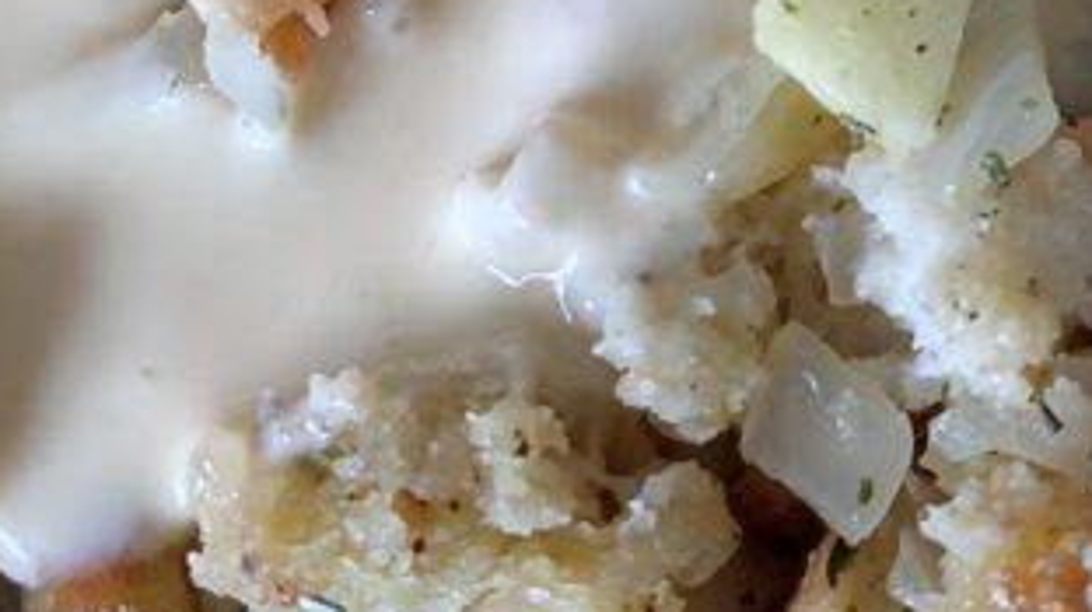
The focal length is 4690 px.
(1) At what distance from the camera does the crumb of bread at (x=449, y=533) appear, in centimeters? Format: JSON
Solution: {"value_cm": 38.4}
